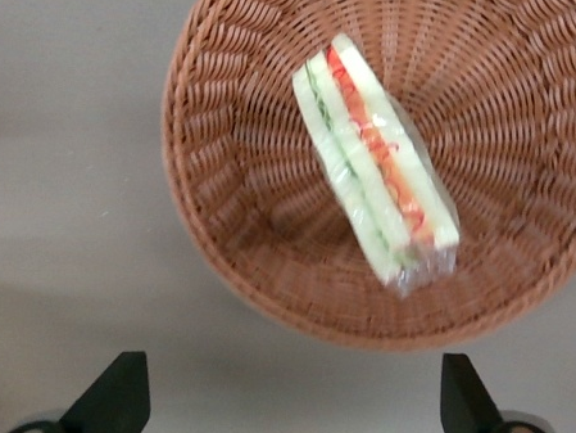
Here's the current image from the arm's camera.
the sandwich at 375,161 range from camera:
267 mm
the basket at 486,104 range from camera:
320 mm
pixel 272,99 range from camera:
345 mm
